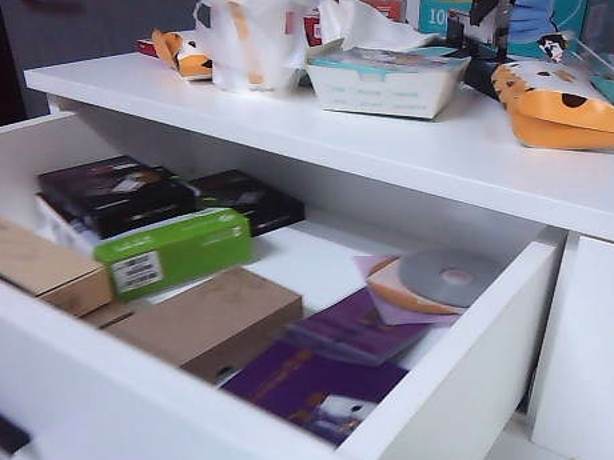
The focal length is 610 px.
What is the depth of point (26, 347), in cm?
31.2
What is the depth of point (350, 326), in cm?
50.8
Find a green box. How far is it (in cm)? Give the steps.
Pixel: (152, 259)
Edge pixels: (109, 273), (247, 227)
Span in the image = √((247 - 109)² + (273 - 227)²) = 145 px
True span ≈ 13.3 cm
Distance = focal length × true span / span in the image = 610 × 13.3 / 145 = 56.0 cm
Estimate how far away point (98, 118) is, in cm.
67.3
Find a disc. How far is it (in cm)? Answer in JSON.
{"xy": [451, 278], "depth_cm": 59.1}
